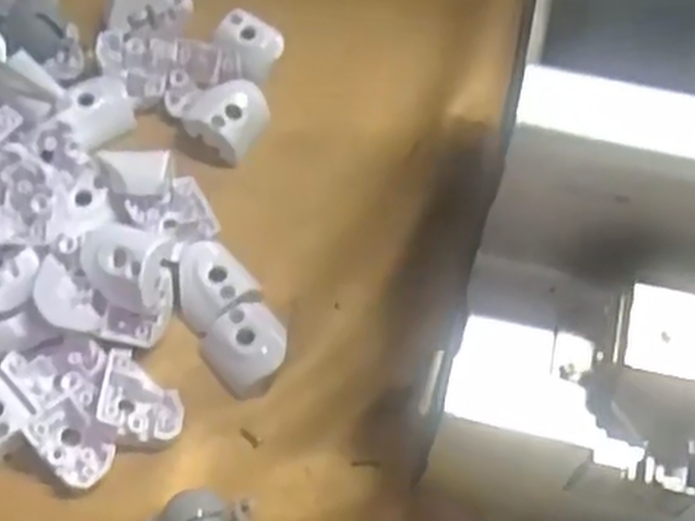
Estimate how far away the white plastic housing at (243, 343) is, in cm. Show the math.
Edges: (215, 375), (278, 319)
True span: about 3.3 cm
Span in the image = sqrt((278 - 215)^2 + (375 - 319)^2) = 84 px
Focal length: about 960 px
Depth = focal length * true span / span in the image = 960 * 3.3 / 84 = 37.7 cm
